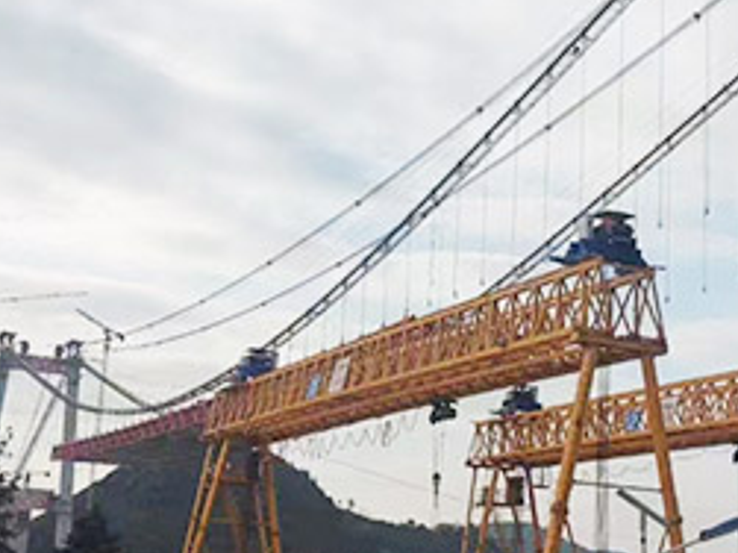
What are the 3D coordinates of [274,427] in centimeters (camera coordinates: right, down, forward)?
(-381, 627, 4995)

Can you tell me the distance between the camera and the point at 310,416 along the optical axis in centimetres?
4647

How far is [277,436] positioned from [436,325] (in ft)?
54.9

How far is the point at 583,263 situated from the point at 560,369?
11.7ft

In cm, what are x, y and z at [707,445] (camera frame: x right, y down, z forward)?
(1245, 623, 4322)

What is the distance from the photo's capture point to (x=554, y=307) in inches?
1238

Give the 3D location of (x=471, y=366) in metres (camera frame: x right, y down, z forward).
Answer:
(3.02, 2.61, 34.61)

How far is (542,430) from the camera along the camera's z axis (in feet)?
168

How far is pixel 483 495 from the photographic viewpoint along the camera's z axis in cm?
5741

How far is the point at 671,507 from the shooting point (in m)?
30.0

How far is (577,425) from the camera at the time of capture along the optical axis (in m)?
30.1

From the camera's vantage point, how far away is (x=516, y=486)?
2194 inches

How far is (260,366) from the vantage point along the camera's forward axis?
5585cm

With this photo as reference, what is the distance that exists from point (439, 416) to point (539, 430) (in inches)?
402

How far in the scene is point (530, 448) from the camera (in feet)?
169
